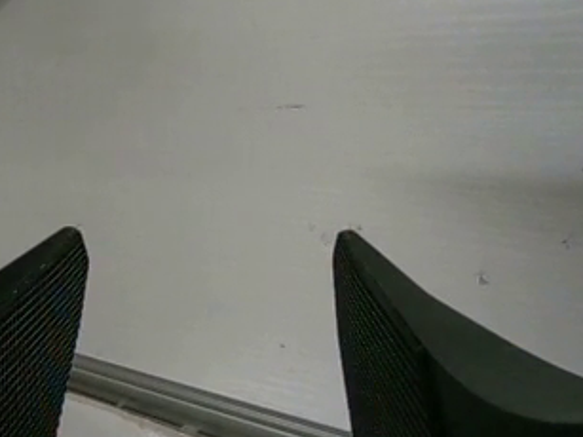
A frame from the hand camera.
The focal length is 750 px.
how far away is the spot at (576, 183) from the camera in this shot
Report lengths in cm.
=> That's 23.7 cm.
Give a pixel on the silver rail, and its distance along the optical axis in cm.
=> (202, 396), 39.6 cm
Tell me how far into the scene the spot at (109, 365) sits, measured from the camera. Report lengths in cm.
=> It's roughly 43.2 cm from the lens.
